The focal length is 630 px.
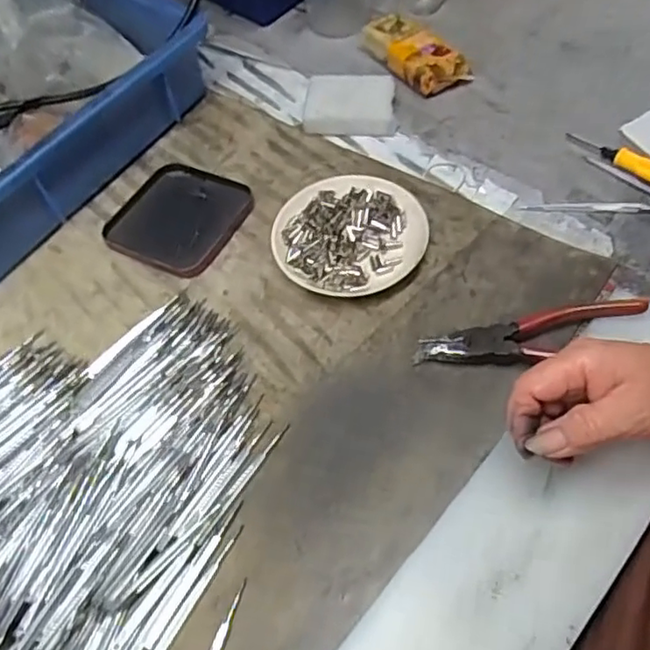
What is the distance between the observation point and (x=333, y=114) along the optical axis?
1.855 feet

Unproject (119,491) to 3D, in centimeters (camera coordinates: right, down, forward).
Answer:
(-12.6, 10.3, 39.3)

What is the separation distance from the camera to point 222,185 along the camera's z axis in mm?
553

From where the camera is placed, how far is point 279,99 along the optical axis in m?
0.61

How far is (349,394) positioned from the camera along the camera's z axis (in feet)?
1.42

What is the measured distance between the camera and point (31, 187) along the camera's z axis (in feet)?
1.65

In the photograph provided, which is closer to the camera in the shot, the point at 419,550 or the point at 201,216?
the point at 419,550

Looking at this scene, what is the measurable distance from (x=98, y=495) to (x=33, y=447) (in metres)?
0.07

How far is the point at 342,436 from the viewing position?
417 millimetres

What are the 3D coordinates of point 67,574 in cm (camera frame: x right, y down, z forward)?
(-14.9, 14.5, 36.8)

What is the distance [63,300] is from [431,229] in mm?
299

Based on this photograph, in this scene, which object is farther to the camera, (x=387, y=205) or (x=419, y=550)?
(x=387, y=205)

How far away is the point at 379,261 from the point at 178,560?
0.836ft

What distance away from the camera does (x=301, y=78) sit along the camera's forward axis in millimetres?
625

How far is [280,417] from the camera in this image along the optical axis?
430 mm

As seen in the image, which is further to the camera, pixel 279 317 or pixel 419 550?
pixel 279 317

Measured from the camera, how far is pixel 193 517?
15.43 inches

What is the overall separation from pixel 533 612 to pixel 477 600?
1.18 inches

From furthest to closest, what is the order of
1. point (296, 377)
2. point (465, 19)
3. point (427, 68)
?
point (465, 19), point (427, 68), point (296, 377)

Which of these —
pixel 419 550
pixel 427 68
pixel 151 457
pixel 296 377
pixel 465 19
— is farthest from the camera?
pixel 465 19

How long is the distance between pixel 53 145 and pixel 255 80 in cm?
22.0

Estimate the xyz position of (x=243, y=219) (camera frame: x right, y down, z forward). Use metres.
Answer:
(-0.066, -0.087, 0.526)

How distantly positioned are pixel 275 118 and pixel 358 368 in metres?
0.28
